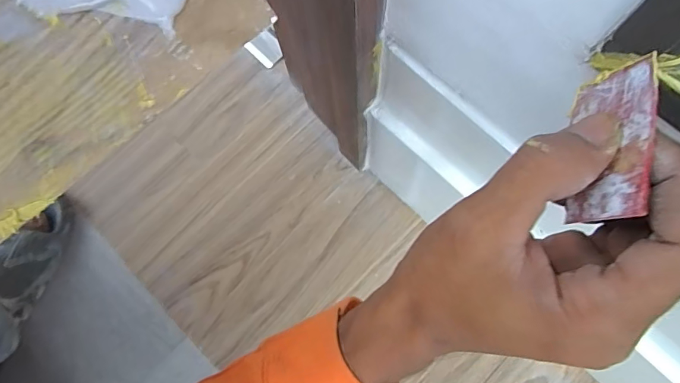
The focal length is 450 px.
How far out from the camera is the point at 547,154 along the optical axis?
15.6cm

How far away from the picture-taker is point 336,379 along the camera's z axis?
0.222m

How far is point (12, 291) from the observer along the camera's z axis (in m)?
0.525

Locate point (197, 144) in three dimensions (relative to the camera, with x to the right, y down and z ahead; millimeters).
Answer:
(-193, -63, 612)

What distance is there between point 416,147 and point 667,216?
0.881 feet

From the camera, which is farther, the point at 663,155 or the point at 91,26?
the point at 91,26

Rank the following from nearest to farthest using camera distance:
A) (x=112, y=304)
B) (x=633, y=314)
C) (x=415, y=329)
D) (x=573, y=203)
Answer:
1. (x=633, y=314)
2. (x=573, y=203)
3. (x=415, y=329)
4. (x=112, y=304)

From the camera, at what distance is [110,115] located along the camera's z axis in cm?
19.0

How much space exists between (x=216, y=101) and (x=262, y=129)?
0.262 ft

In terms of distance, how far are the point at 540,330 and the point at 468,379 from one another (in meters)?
0.408

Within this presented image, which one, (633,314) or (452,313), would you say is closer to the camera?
(633,314)

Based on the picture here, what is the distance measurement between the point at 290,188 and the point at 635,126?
472 millimetres

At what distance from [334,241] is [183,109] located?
10.90 inches

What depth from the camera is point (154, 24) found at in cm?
19.1

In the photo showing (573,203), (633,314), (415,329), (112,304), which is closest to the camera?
(633,314)

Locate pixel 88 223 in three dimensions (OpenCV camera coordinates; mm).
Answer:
(-333, 43, 601)

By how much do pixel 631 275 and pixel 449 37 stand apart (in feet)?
0.538

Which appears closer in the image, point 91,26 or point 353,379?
point 91,26

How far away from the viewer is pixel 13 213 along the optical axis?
18.0 cm

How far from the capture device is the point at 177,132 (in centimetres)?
61.5

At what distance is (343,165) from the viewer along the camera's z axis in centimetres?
59.9

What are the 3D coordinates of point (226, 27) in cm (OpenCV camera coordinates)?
(-5.0, -7.3, 20.1)

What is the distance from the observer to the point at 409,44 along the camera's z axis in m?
0.296
